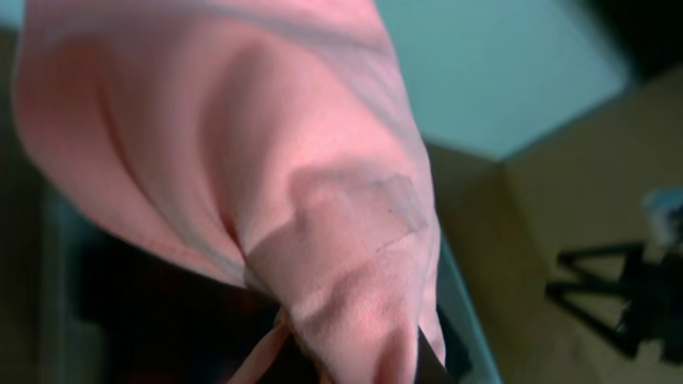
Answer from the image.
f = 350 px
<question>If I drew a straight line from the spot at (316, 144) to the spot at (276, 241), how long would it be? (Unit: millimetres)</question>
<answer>approx 24mm</answer>
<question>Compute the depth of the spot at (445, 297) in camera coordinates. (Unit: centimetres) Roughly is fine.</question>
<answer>40cm.</answer>
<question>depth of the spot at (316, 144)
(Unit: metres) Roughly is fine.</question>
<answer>Around 0.08m.</answer>
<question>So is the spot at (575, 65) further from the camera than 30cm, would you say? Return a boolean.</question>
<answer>True</answer>
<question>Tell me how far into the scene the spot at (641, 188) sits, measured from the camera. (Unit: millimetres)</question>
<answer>646mm.</answer>
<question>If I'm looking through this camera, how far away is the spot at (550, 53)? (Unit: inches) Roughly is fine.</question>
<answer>Around 23in.</answer>
